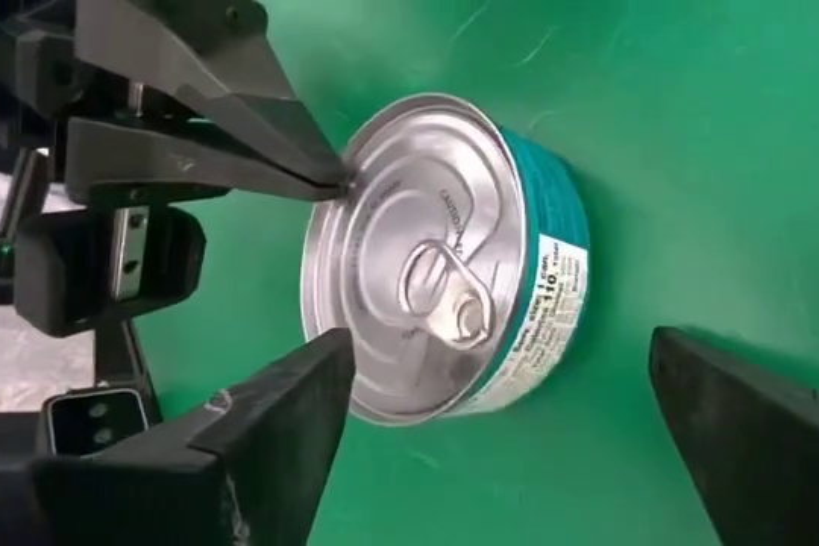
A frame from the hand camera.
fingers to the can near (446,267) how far about 2.7 centimeters
